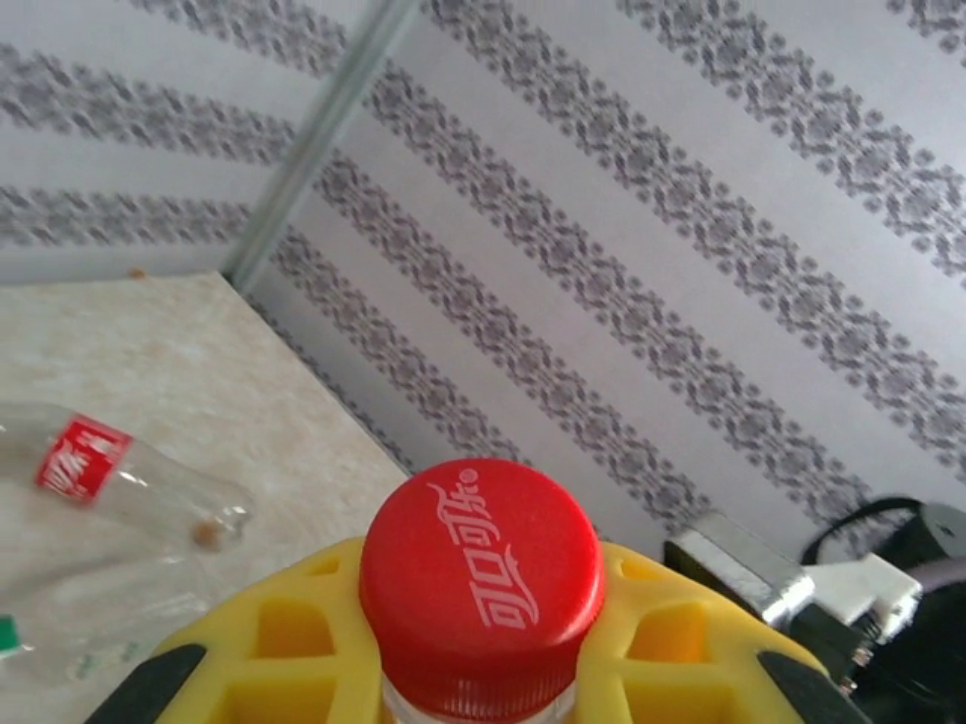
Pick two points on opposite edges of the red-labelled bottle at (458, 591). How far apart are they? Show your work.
Physical size ~ 3.1 cm
Endpoints: (359, 591), (604, 591)
Apparent size = 604 - 359 = 245 px
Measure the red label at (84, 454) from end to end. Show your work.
Physical size ~ 6.0 cm
Endpoints: (59, 493), (104, 426)
Apparent size = sqrt((104 - 59)**2 + (493 - 426)**2) = 81 px
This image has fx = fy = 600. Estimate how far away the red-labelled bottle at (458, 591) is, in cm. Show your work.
Depth = focal length * physical size / apparent size = 600 * 3.1 / 245 = 7.6 cm
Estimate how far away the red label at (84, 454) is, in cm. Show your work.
Depth = focal length * physical size / apparent size = 600 * 6.0 / 81 = 44.4 cm
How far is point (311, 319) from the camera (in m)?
0.88
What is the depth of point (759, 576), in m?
0.18
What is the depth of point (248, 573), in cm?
53.2
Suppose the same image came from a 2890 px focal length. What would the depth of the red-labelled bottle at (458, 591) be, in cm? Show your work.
Depth = focal length * physical size / apparent size = 2890 * 3.1 / 245 = 36.6 cm
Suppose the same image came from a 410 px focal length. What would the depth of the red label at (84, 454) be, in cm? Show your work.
Depth = focal length * physical size / apparent size = 410 * 6.0 / 81 = 30.4 cm
